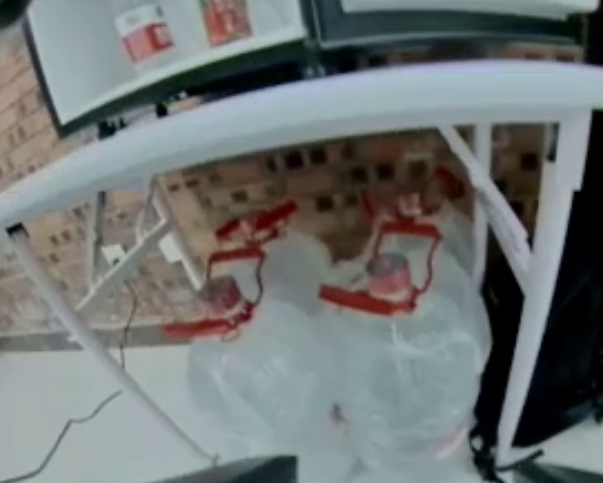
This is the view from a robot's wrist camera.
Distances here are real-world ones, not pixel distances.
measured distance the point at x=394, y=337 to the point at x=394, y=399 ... 9.5 centimeters
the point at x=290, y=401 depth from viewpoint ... 48.3 centimeters
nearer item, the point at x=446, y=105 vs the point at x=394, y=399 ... the point at x=446, y=105
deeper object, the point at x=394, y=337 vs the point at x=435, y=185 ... the point at x=435, y=185
